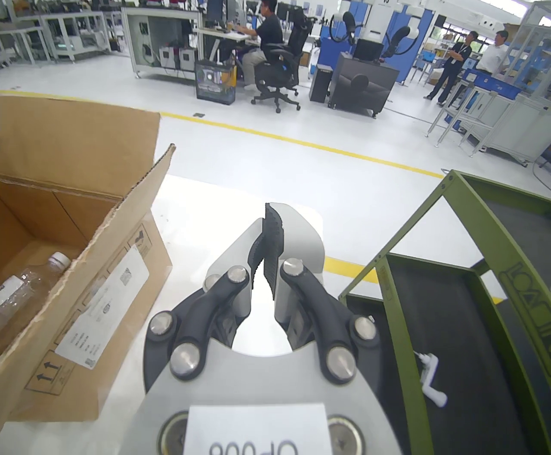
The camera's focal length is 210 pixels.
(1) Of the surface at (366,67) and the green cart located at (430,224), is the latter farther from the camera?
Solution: no
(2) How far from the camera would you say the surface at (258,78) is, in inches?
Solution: about 102.5in
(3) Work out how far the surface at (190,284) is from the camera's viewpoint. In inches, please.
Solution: about 14.8in
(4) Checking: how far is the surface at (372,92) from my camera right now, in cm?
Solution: about 279.2cm
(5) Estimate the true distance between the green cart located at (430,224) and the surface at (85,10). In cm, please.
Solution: about 630.0cm
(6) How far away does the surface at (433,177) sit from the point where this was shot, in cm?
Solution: about 204.5cm
